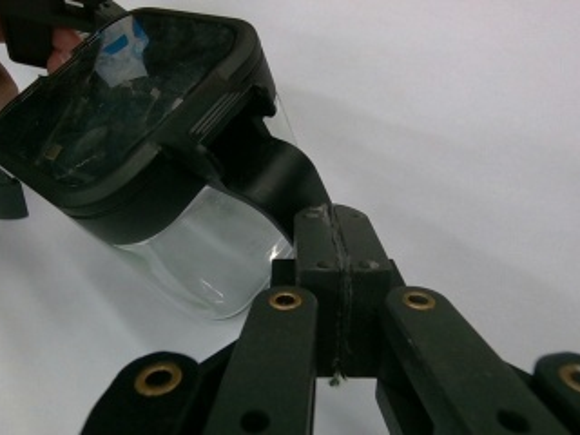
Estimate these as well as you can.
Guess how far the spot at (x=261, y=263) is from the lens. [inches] Approximately 6.7 inches.
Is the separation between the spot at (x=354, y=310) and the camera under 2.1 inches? No.
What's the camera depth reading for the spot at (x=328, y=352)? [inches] Approximately 3.0 inches.
